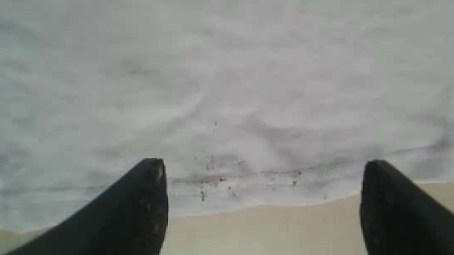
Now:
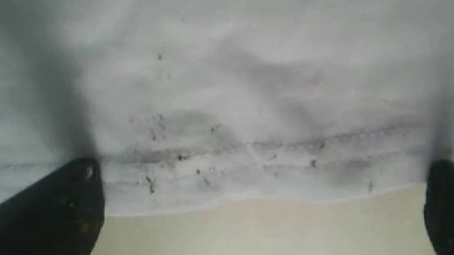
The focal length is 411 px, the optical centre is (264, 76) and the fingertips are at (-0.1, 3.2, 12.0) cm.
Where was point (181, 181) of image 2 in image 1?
[220, 193]
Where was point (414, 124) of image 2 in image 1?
[349, 161]
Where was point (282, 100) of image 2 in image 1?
[278, 147]
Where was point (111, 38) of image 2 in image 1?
[190, 113]
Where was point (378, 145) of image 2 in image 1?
[329, 173]
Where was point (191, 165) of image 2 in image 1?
[226, 184]
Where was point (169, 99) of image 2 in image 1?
[217, 147]
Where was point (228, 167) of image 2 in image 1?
[246, 185]
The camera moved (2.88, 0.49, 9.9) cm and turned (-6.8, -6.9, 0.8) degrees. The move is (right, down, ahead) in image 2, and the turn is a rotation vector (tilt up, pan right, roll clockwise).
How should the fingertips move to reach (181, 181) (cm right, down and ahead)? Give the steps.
Same point in image 1: (220, 193)
Lens distortion: small
With the camera's turn undone = (220, 193) rotated by (6.8, 6.9, -0.8) degrees = (271, 141)
Disparity in x = 271 − 181 = 90 px
Pixels from centre = 271 − 264 = 7 px
Depth = (focal length × move right − pixels from centre × move ahead) ÷ disparity = (411 × 2.88 − 7 × 9.9) ÷ 90 = (1183.68 − 69.3) ÷ 90 = 1114.38 ÷ 90 = 12.4 cm
Right of the camera = (x − centre x) × depth ÷ focal length = (181 − 264) × 12.4 ÷ 411 = -2.5 cm
Down from the camera = (y − centre y) × depth ÷ focal length = (181 − 76) × 12.4 ÷ 411 = 3.2 cm
Offset = (right, down, depth) − fingertips = (-2.5, 3.2, 12.4) − (-0.1, 3.2, 12.0) = (-2.4, 0.0, 0.4) cm
Between the fingers? maybe
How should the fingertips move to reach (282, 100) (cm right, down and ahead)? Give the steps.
Same point in image 1: (278, 147)
Lens distortion: small
With the camera's turn undone = (278, 147) rotated by (6.8, 6.9, -0.8) degrees = (328, 97)
Disparity in x = 328 − 282 = 46 px
Pixels from centre = 328 − 264 = 64 px
Depth = (focal length × move right − pixels from centre × move ahead) ÷ disparity = (411 × 2.88 − 64 × 9.9) ÷ 46 = (1183.68 − 633.6) ÷ 46 = 550.08 ÷ 46 = 12.0 cm
Right of the camera = (x − centre x) × depth ÷ focal length = (282 − 264) × 12.0 ÷ 411 = 0.5 cm
Down from the camera = (y − centre y) × depth ÷ focal length = (100 − 76) × 12.0 ÷ 411 = 0.7 cm
Offset = (right, down, depth) − fingertips = (0.5, 0.7, 12.0) − (-0.1, 3.2, 12.0) = (0.6, -2.5, 0.0) cm
Between the fingers? no
